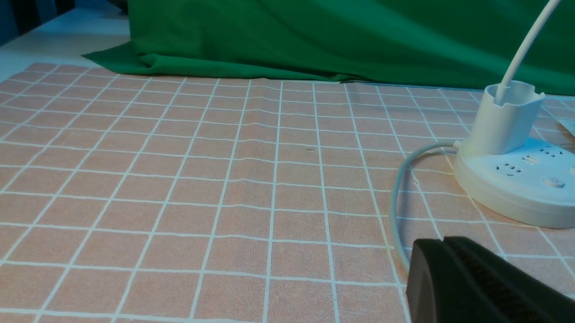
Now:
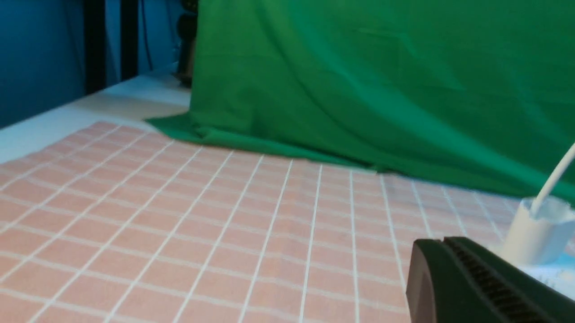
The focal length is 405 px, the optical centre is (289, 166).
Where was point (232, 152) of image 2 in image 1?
[184, 80]
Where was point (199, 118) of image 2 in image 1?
[143, 45]
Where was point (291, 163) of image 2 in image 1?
[249, 84]
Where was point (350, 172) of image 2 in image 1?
[313, 85]
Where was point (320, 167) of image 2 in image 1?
[281, 83]
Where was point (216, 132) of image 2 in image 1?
[164, 59]
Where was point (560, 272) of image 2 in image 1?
[526, 157]
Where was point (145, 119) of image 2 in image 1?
[84, 55]
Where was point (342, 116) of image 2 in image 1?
[297, 24]
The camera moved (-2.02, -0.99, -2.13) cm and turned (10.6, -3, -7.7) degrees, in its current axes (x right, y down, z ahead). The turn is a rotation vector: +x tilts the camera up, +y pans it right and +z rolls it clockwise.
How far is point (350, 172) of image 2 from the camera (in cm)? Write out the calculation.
In image 1: (313, 85)
Lens distortion: small
With the camera's turn undone = (313, 85) rotated by (-10.6, 3, 7.7) degrees = (339, 166)
Parallax in x = 339 − 350 = -11 px
Pixels from centre = 339 − 289 = 50 px
Depth = (focal length × move right − pixels from centre × move ahead) ÷ parallax = (405 × (-2.02) − 50 × (-2.13)) ÷ (-11) = (-818.1 − (-106.5)) ÷ (-11) = -711.6 ÷ (-11) = 64.7 cm
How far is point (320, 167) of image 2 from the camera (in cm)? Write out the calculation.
In image 1: (281, 83)
Lens distortion: small
With the camera's turn undone = (281, 83) rotated by (-10.6, 3, 7.7) degrees = (308, 160)
Parallax in x = 308 − 320 = -12 px
Pixels from centre = 308 − 289 = 19 px
Depth = (focal length × move right − pixels from centre × move ahead) ÷ parallax = (405 × (-2.02) − 19 × (-2.13)) ÷ (-12) = (-818.1 − (-40.47)) ÷ (-12) = -777.63 ÷ (-12) = 64.8 cm
